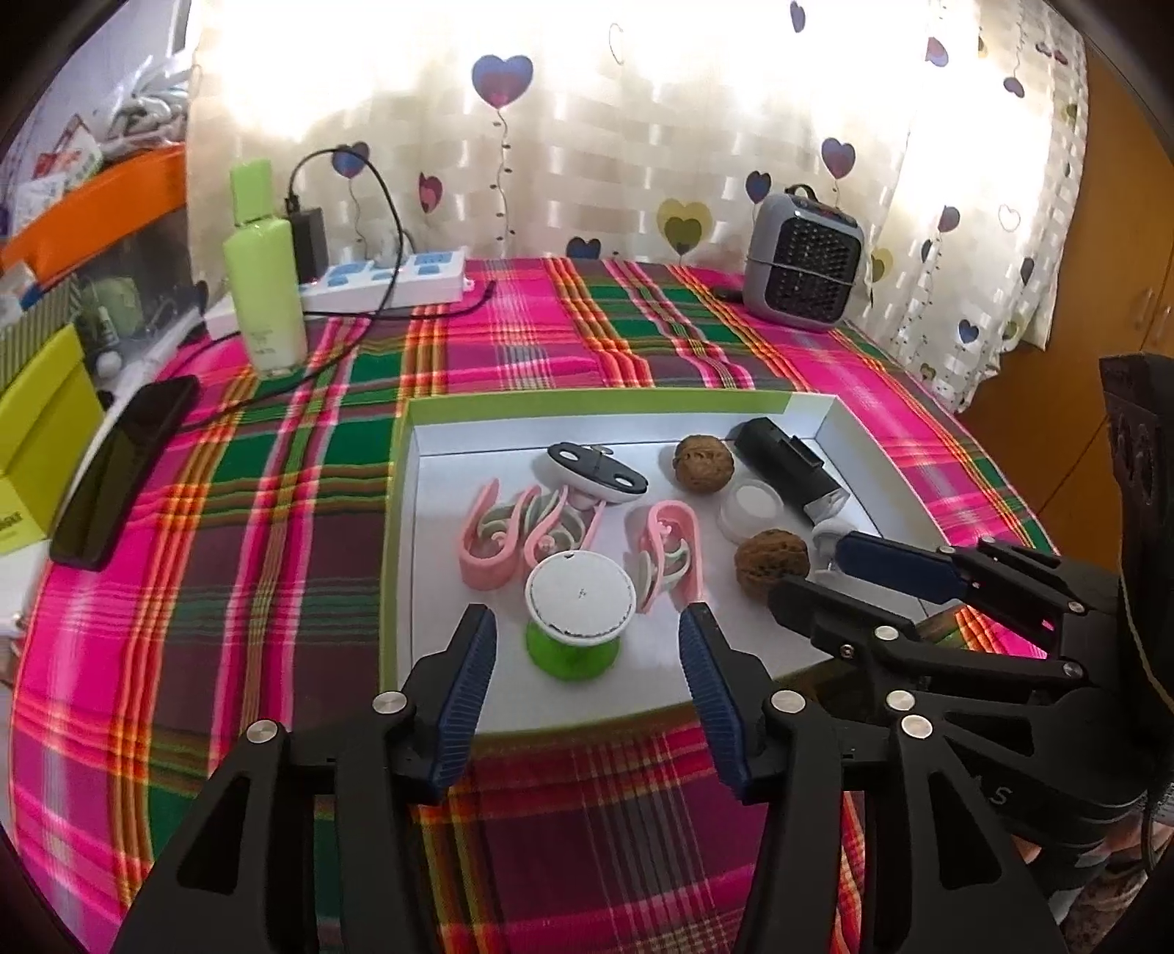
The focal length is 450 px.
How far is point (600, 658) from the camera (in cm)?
14.3
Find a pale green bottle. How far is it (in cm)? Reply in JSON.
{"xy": [258, 253], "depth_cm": 19.0}
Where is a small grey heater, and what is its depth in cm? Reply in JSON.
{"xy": [805, 246], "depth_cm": 33.2}
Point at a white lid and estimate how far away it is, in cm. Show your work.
Position in the image: (580, 594)
Endpoints: (539, 563), (621, 631)
Apparent span = √((621 - 539)² + (631 - 563)²) = 107 px
Actual span ≈ 3.3 cm
Depth = focal length · actual span / apparent span = 450 · 3.3 / 107 = 13.9 cm
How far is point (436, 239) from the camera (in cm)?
42.0
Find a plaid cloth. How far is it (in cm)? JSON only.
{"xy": [234, 607], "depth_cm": 14.4}
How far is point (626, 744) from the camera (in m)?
0.134
